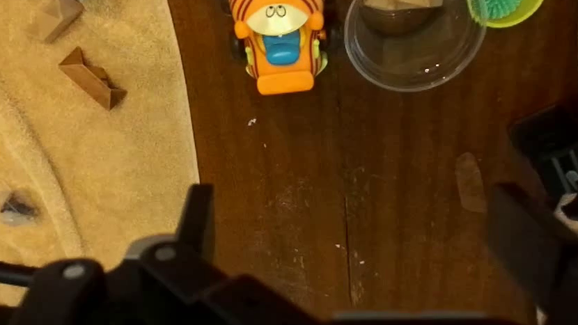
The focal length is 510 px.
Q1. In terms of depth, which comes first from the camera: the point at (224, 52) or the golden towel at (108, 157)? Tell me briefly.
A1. The point at (224, 52) is closer to the camera.

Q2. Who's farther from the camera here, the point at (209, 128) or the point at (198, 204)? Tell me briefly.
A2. It's the point at (209, 128).

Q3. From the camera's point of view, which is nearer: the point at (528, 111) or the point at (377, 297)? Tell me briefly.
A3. The nearer one is the point at (528, 111).

